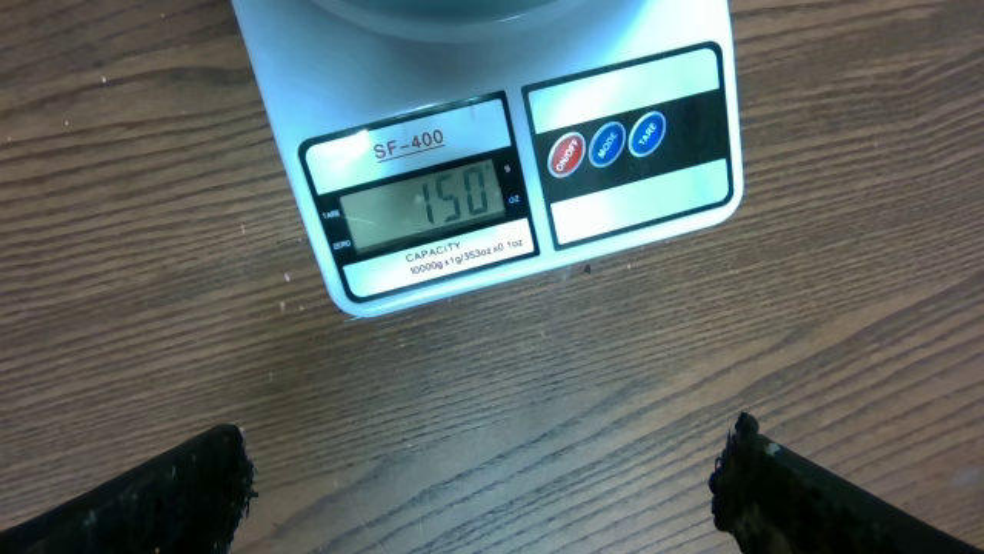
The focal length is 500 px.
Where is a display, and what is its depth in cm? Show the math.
Pixel: (435, 202)
Opposite edges: (349, 227), (500, 189)
Size in the image = sqrt((500 - 349)**2 + (227 - 189)**2) = 156 px
Real size ~ 5.1 cm
Distance = focal length * real size / size in the image = 500 * 5.1 / 156 = 16.3 cm
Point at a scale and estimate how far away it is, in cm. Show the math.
Pixel: (508, 130)
Opposite edges: (283, 158), (740, 158)
Size in the image = 740 - 283 = 457 px
Real size ~ 15.3 cm
Distance = focal length * real size / size in the image = 500 * 15.3 / 457 = 16.7 cm
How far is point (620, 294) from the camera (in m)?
0.197
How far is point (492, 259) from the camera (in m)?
0.174
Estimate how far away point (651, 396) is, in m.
0.206
